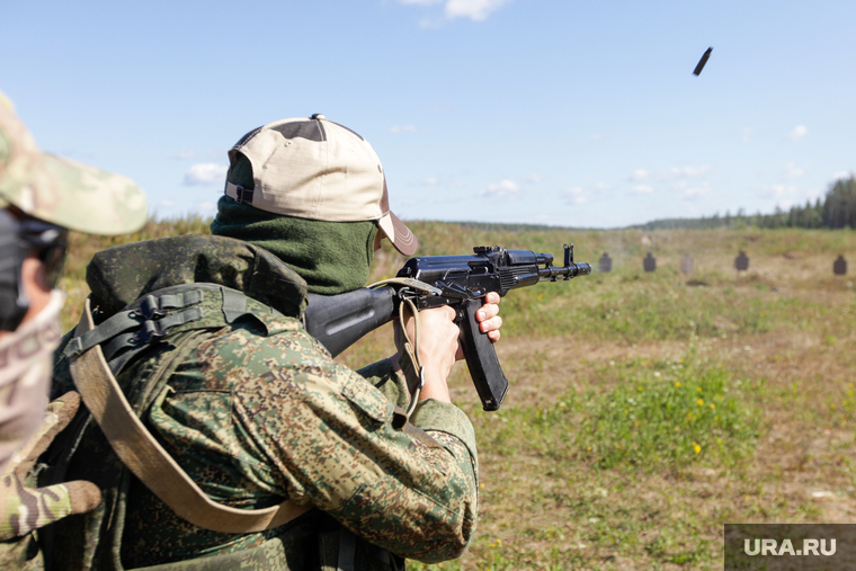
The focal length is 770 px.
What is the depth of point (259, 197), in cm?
85.3
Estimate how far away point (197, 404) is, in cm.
70.3
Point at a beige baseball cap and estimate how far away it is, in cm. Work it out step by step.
Pixel: (318, 175)
Edge pixels: (237, 143), (417, 240)
Size in pixels = √((417 - 237)² + (240 - 143)²) = 204 px
Real size ≈ 23.0 cm
Depth = focal length × real size / size in pixels = 770 × 23.0 / 204 = 86.8 cm
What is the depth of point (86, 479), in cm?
70.4
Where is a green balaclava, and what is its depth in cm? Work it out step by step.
Pixel: (300, 239)
Edge pixels: (220, 201), (367, 271)
Size in pixels = √((367 - 220)² + (271 - 201)²) = 163 px
Real size ≈ 18.6 cm
Depth = focal length × real size / size in pixels = 770 × 18.6 / 163 = 87.9 cm
